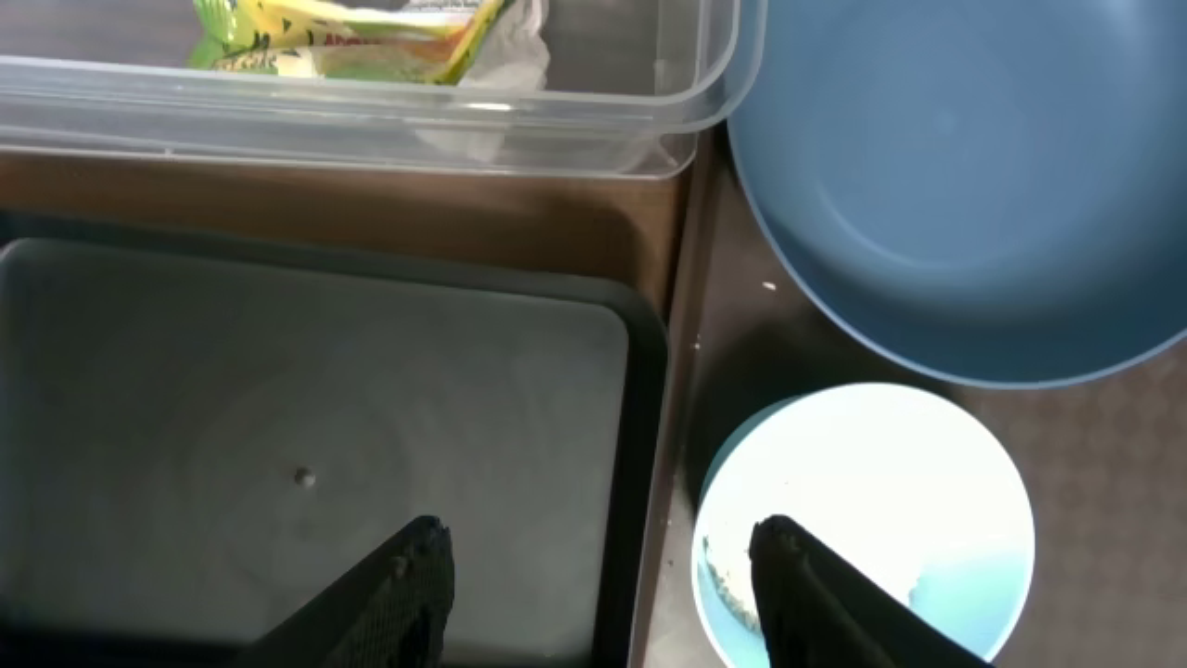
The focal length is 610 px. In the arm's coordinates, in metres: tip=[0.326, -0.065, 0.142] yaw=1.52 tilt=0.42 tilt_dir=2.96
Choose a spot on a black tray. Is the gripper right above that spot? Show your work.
Black tray: pixel (80, 297)
Where the gripper would land: (574, 402)
Error right in the picture ~ -0.193 m
Error up in the picture ~ 0.039 m
Picture right, in the arm's axes = (cos(yaw), sin(yaw)) = (cos(1.52), sin(1.52)) = (0.051, 0.999)
Picture up, in the arm's axes = (-sin(yaw), cos(yaw)) = (-0.999, 0.051)
Move = error right * picture right + error up * picture up = -0.193 * (0.051, 0.999) + 0.039 * (-0.999, 0.051) = (-0.049, -0.191) m
Target = tip + move = (0.326, -0.065) + (-0.049, -0.191) = (0.277, -0.256) m
Length of the move = sqrt((-0.049)**2 + (-0.191)**2) = 0.197 m
Lined up (within 0.02 m)? 0.197 >= 0.02, so no
